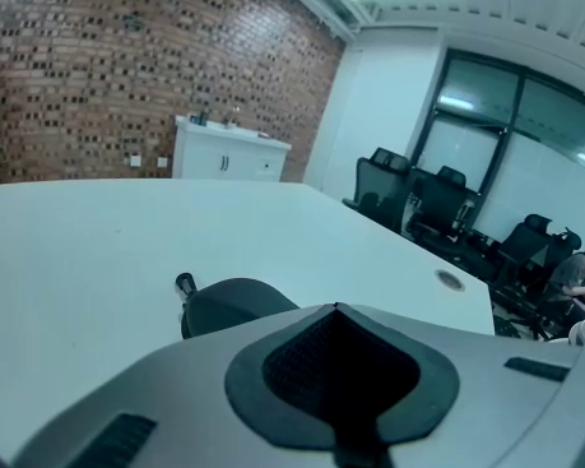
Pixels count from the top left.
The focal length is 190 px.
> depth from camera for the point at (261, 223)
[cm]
Roughly 33.1 centimeters.
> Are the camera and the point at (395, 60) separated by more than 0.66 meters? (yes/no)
Yes.
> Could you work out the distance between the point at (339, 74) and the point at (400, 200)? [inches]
Somewhere around 81.3 inches.
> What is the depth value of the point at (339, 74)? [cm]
I'd say 205.0 centimeters.
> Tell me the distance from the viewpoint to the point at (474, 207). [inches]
58.3 inches or so.
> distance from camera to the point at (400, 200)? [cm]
About 132.5 centimeters from the camera.
